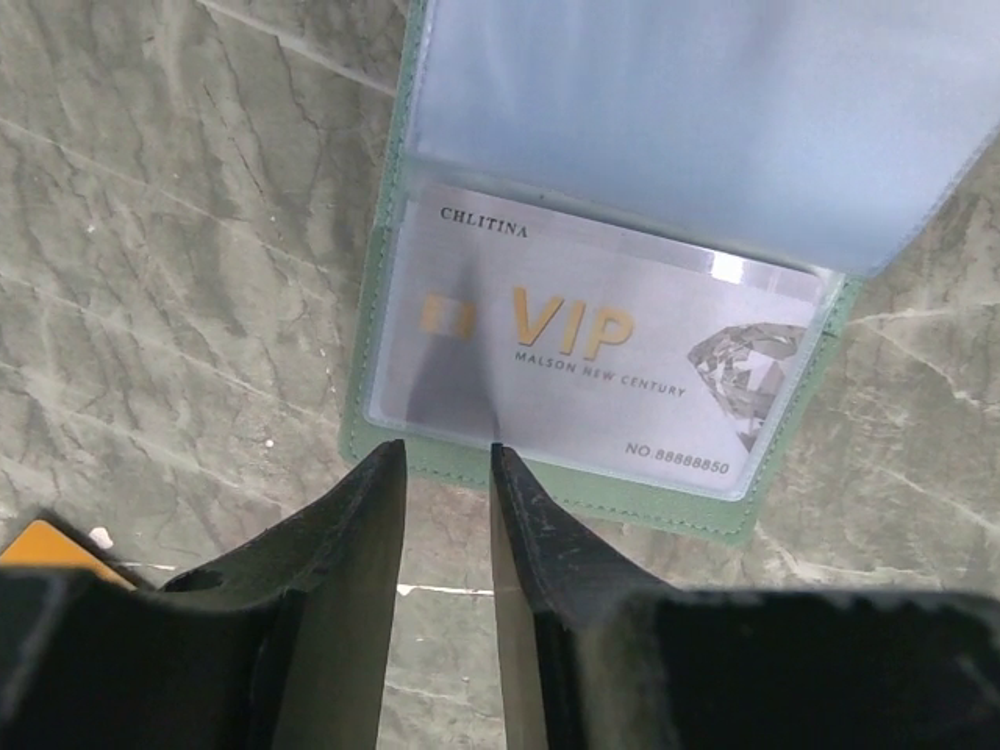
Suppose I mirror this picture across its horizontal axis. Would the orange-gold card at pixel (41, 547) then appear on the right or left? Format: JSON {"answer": "left"}
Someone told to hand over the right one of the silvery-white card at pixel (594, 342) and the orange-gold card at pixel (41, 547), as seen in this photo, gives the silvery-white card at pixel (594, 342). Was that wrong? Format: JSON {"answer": "no"}
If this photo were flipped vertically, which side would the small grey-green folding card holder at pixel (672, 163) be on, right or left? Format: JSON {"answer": "right"}
